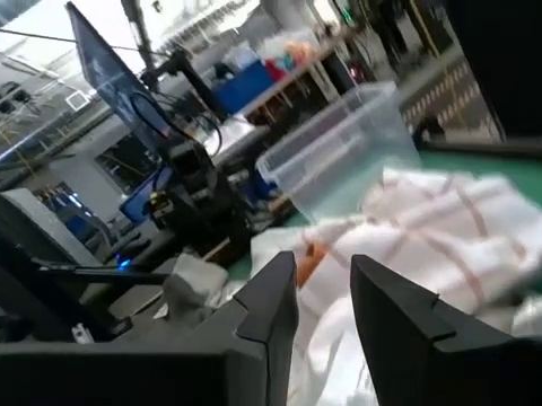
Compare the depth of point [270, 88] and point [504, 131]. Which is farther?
Point [270, 88].
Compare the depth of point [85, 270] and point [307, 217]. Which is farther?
Point [85, 270].
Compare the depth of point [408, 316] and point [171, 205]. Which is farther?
Point [171, 205].
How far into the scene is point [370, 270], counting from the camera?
Approximately 9.0 cm.
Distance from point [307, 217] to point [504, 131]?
Approximately 179.7 cm.
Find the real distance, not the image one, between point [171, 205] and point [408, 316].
Approximately 58.8 cm.
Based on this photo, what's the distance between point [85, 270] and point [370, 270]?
Approximately 81.2 cm.
